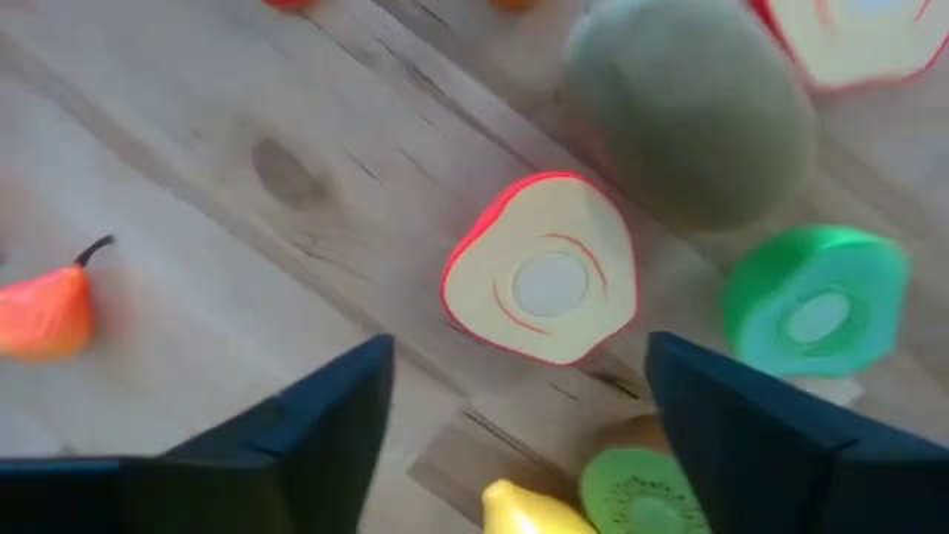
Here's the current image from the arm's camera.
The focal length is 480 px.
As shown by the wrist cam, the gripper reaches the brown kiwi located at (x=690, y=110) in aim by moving up.
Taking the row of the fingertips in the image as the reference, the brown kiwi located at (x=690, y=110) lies above it.
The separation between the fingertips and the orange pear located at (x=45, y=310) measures 0.176 metres.
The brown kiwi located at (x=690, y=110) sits 0.109 metres from the camera.
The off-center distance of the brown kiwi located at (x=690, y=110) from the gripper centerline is 0.037 metres right.
